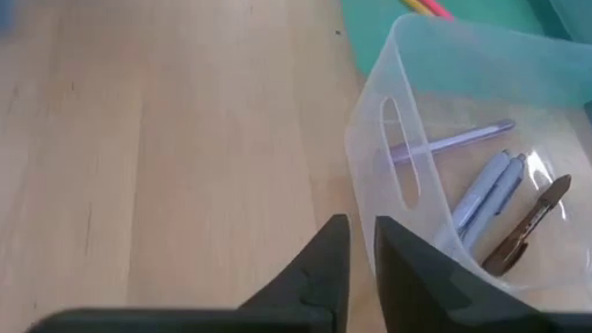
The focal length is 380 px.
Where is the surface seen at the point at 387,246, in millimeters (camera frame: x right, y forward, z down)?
(22, 87, 19)

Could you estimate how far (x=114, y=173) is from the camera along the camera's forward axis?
0.639ft

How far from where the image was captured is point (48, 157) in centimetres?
19.0

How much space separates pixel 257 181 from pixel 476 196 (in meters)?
0.138

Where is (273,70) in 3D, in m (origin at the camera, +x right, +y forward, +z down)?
(-0.014, 0.258, -0.064)

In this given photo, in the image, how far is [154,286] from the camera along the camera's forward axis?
0.569 ft

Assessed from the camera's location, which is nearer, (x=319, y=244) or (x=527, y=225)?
(x=319, y=244)

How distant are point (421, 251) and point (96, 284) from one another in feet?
0.483

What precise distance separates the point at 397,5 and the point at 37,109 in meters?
0.202

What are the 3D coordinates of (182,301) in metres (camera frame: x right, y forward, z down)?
(-0.051, 0.173, 0.061)

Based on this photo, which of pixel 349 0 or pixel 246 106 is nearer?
pixel 246 106

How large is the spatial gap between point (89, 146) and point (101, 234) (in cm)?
4.8

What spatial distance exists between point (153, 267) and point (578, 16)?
40.2 centimetres

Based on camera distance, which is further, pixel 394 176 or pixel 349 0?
pixel 349 0

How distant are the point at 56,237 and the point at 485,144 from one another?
27.0cm

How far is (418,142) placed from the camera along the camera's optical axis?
152 mm

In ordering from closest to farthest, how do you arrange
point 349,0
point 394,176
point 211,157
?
1. point 394,176
2. point 211,157
3. point 349,0

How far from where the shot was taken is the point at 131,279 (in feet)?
0.565

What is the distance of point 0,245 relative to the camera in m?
0.166

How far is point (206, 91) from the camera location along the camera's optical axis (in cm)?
23.5

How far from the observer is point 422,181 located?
0.494ft

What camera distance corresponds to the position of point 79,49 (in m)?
0.224

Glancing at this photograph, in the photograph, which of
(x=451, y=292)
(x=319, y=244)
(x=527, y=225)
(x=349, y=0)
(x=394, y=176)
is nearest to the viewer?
(x=451, y=292)
